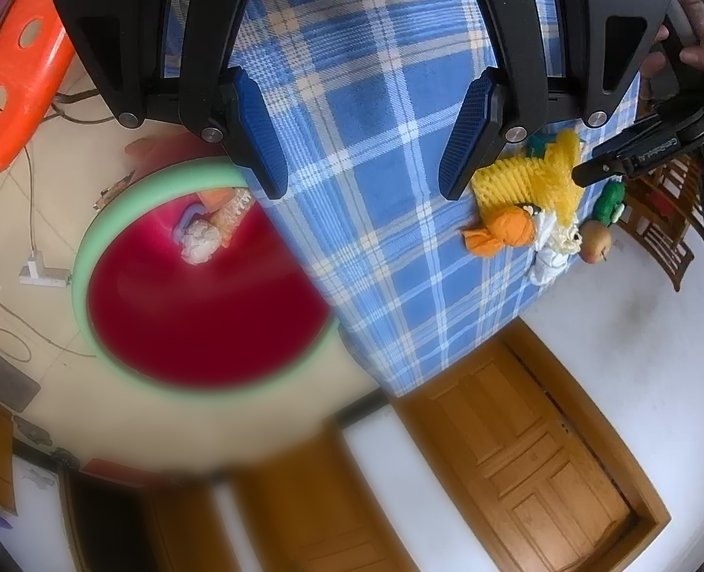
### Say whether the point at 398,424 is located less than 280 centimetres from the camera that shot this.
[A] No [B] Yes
B

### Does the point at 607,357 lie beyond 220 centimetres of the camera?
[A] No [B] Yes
A

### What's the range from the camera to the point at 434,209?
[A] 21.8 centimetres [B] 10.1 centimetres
A

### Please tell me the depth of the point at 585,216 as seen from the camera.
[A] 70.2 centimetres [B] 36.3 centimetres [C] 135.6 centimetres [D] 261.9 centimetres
B

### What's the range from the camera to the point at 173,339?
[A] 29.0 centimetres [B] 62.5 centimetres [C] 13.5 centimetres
A

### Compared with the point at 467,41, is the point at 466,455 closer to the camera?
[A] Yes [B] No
B

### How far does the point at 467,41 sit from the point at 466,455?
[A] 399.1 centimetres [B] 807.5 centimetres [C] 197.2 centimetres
C

